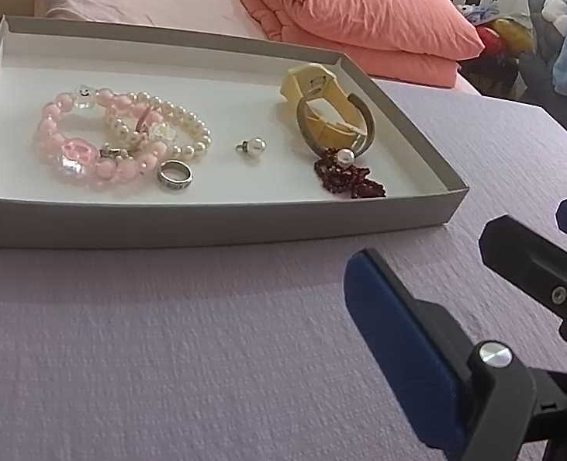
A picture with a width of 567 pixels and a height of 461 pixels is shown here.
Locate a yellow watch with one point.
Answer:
(331, 116)

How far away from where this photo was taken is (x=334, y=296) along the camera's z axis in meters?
0.274

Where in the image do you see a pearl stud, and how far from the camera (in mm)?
(254, 148), 332 mm

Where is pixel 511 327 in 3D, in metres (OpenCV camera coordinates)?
(0.167, 0.076, 0.312)

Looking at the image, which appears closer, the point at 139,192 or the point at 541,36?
the point at 139,192

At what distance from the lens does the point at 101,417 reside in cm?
17.7

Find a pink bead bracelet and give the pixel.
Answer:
(75,147)

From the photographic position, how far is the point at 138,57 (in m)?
0.364

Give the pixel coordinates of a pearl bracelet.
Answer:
[180,127]

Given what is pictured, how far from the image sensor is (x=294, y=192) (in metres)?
0.325

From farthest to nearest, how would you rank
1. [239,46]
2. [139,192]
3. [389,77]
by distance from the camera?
1. [389,77]
2. [239,46]
3. [139,192]

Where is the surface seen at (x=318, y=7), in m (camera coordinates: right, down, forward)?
(0.111, -0.555, 1.126)

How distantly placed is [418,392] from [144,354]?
0.152m

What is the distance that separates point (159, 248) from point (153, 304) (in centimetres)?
3.7

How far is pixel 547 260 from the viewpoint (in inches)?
5.44

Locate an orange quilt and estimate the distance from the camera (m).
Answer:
(354, 7), 1.176 m

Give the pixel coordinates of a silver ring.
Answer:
(176, 175)

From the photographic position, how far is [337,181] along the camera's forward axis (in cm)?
34.3

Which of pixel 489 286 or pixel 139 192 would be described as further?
pixel 489 286

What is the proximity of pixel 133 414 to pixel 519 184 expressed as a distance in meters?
0.445

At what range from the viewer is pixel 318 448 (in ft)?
0.675

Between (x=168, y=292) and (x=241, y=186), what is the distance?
0.328ft

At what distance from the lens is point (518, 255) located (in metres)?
0.145
